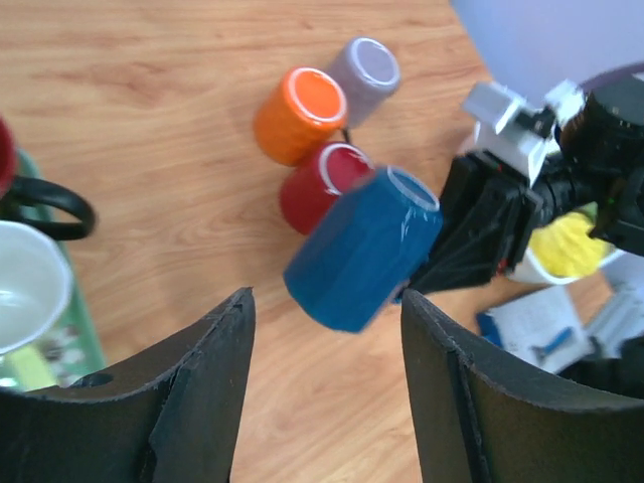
Question: From the camera's viewpoint, should the red mug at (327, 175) be moved left or right to close the sideways gap to the handle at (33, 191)?
Answer: Left.

Question: Project the centers of the handle and the red mug onto the image's horizontal axis. Which end of the resulting interval, right or left, comes from the handle?
Answer: Left.

Question: If a background remover erased everything farther away than the nearer of the red mug and the handle, would the red mug be erased?
Answer: Yes.

Question: Someone says the red mug is farther from the camera than the handle. Are they right?
Answer: Yes.

